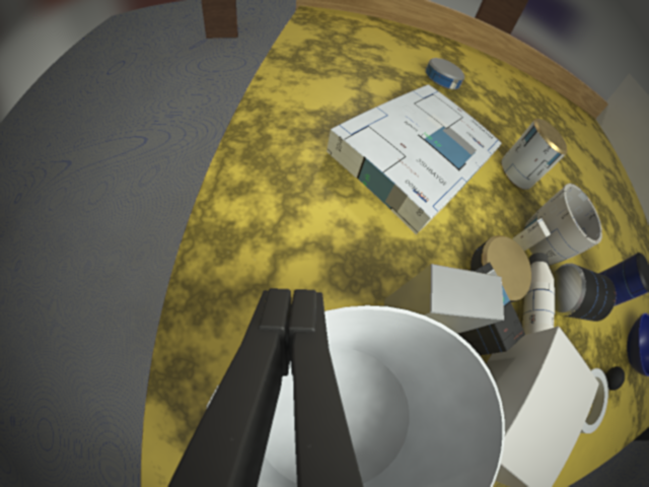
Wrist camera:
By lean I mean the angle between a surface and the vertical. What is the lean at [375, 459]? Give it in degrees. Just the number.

90

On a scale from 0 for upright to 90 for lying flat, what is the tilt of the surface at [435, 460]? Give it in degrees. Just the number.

7

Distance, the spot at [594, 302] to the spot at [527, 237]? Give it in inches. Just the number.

6

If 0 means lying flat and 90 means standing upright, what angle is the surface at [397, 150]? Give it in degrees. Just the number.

0

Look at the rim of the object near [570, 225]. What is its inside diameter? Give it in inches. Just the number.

3

